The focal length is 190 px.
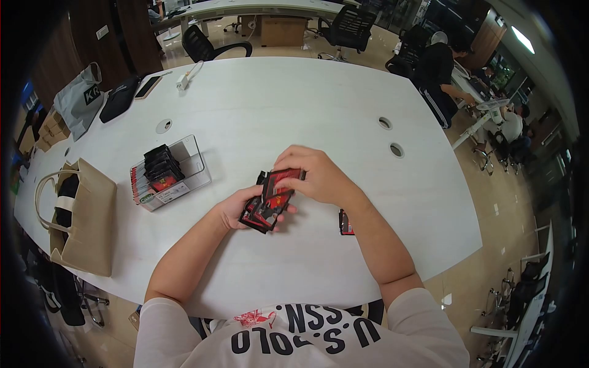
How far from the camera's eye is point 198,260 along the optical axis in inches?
12.00

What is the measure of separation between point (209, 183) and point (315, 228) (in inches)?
11.20

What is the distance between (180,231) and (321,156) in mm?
343

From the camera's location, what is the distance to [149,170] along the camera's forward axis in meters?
0.325

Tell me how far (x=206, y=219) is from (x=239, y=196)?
0.091 meters

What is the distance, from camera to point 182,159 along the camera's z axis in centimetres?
44.8

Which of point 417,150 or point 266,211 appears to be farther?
point 417,150

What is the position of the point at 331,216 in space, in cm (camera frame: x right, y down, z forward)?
(8.1, 8.0, 44.4)

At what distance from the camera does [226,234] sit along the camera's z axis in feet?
1.223

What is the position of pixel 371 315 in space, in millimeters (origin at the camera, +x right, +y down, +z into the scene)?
(239, 431, 464)

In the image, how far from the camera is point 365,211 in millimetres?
309

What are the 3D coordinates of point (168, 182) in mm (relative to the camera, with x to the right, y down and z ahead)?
(-287, 0, 346)

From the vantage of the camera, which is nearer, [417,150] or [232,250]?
[232,250]

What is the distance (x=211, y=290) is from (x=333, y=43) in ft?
8.043

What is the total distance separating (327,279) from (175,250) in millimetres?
328

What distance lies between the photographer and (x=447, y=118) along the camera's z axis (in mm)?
1355

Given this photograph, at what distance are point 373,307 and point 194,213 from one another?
0.602m

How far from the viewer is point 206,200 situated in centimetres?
41.4

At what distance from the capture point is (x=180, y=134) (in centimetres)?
49.0

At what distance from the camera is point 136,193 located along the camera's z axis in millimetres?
316
